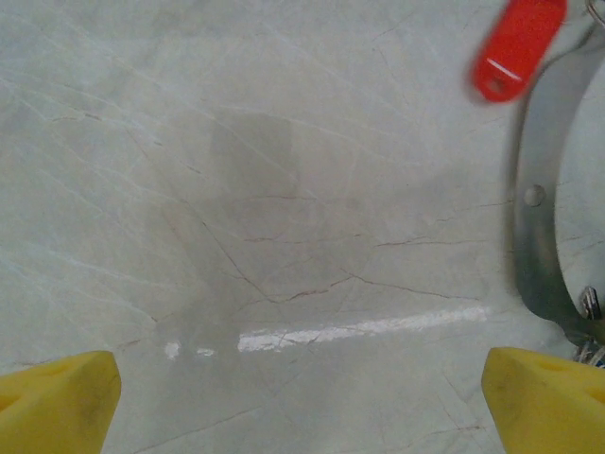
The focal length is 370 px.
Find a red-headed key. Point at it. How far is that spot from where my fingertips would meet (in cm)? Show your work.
Where the fingertips would meet: at (300, 368), depth ≈ 9.3 cm
Red-headed key: at (513, 51), depth ≈ 13.9 cm
Forward = object depth - fingertip depth = 13.9 - 9.3 = 4.6 cm
Right of the fingertips ≈ 8.1 cm
Down from the fingertips ≈ -10.2 cm
Straight-line distance = √(forward² + right² + down²) = √(4.6² + 8.1² + (-10.2)²) = 13.8 cm
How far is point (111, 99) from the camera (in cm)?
13.0
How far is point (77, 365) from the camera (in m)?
0.080
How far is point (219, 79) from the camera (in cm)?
13.2
